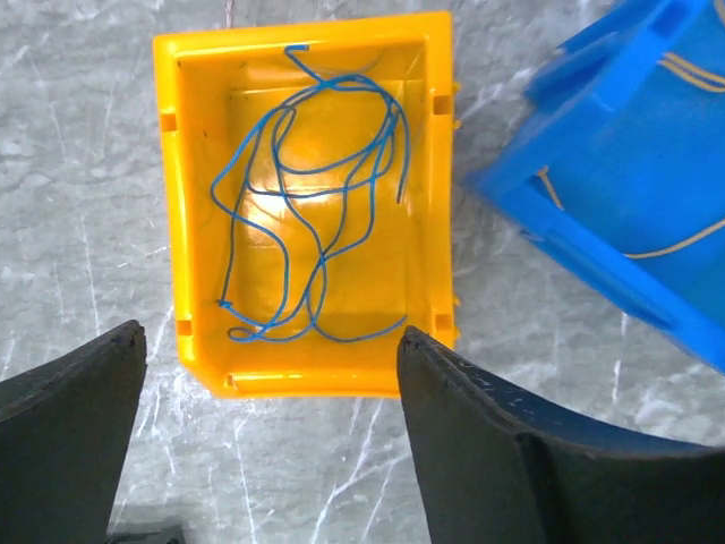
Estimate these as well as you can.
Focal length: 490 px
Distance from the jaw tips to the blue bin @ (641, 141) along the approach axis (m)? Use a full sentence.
The remaining forward travel before the fingers are even with the blue bin @ (641, 141) is 0.134 m.
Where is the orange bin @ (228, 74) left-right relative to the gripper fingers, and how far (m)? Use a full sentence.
Seen from the wrist camera, the orange bin @ (228, 74) is offset from the fingertips by 0.025 m left.
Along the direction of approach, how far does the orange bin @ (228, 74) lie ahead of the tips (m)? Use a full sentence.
The forward distance from the fingertips along the approach axis to the orange bin @ (228, 74) is 0.134 m.
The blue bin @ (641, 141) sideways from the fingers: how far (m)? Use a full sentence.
The left-right offset of the blue bin @ (641, 141) with respect to the end effector is 0.187 m right.
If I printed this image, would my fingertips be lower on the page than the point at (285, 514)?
No.
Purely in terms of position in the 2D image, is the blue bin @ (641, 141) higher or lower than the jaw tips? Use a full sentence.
In the 2D image, the blue bin @ (641, 141) appears higher than the jaw tips.
